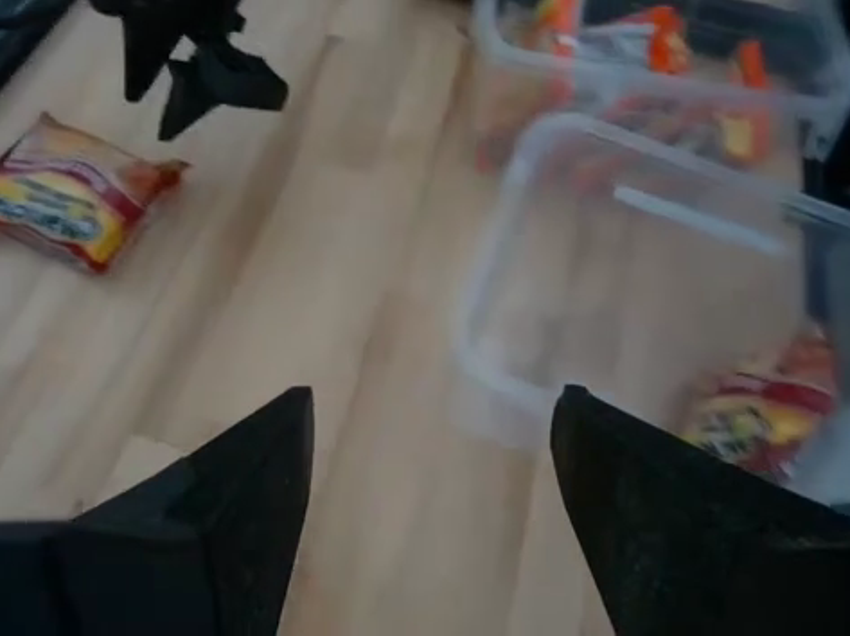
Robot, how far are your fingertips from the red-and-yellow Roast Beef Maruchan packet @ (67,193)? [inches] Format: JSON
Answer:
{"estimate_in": 16.7}
